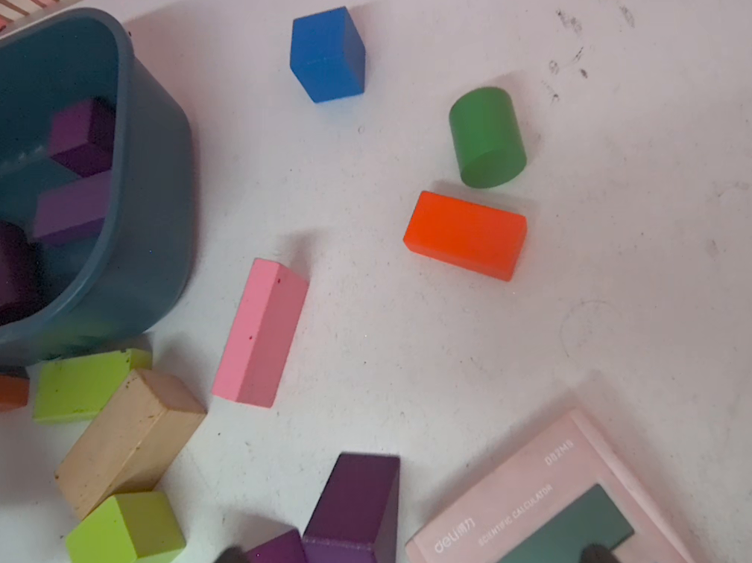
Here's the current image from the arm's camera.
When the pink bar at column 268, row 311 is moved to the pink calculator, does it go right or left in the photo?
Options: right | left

right

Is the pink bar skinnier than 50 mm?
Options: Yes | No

Yes

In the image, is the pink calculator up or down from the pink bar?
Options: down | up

down

